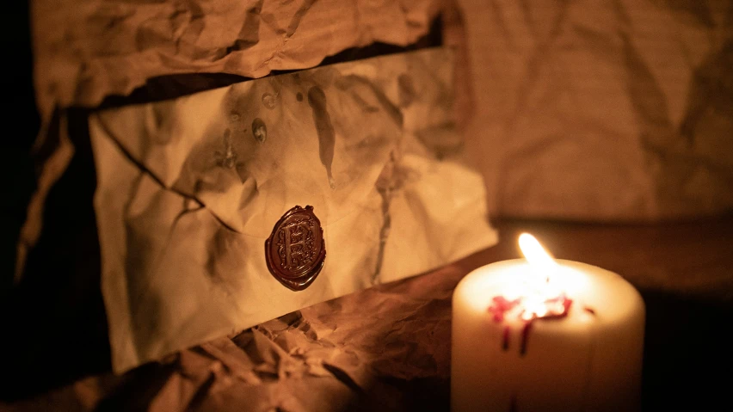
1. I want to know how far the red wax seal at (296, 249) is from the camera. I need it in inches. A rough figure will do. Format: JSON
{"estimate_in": 16}
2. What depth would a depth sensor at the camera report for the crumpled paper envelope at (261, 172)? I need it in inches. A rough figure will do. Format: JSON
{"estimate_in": 15}
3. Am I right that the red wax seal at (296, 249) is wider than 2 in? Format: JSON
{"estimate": false}
